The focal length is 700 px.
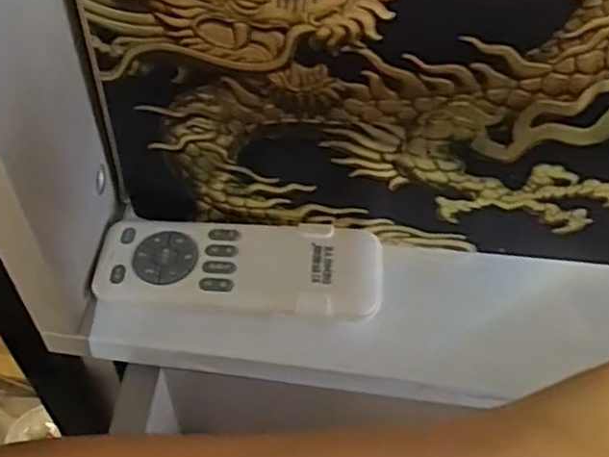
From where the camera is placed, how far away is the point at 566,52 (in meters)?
0.246

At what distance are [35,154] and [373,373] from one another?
0.528 ft

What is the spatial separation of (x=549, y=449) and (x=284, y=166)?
0.199 m

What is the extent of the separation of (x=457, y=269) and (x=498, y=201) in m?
0.042

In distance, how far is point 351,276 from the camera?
307mm

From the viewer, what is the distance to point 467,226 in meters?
0.316

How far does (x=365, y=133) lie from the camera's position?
0.281 meters

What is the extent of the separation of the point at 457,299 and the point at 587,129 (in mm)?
91

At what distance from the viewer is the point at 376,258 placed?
0.315 m

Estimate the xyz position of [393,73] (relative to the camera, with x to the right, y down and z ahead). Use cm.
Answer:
(3.1, -5.5, 25.9)

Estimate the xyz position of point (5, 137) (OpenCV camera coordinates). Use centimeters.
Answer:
(-9.6, -2.9, 21.7)

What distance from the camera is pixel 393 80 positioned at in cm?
26.1

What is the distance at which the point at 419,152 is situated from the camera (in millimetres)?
285

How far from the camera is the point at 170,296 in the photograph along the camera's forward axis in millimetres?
300

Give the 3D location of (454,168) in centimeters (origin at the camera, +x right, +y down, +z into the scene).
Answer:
(5.9, -2.3, 29.0)

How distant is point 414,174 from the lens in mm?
293

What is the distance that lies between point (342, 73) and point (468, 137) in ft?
0.181

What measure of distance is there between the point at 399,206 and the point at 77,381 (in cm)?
18.8
